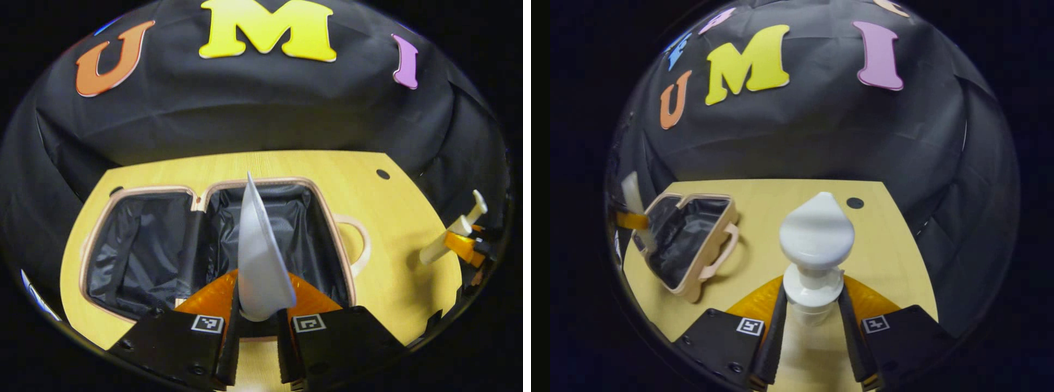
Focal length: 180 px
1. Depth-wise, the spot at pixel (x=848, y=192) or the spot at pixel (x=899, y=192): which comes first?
the spot at pixel (x=848, y=192)
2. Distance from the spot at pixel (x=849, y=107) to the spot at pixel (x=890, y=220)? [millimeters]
433 mm
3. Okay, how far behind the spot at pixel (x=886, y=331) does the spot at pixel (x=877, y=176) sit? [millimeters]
611 mm
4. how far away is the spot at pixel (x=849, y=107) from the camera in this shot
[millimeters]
518 mm
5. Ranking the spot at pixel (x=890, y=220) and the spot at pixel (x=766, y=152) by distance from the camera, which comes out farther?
the spot at pixel (x=766, y=152)
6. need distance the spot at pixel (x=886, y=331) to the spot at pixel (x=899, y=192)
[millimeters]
777 mm
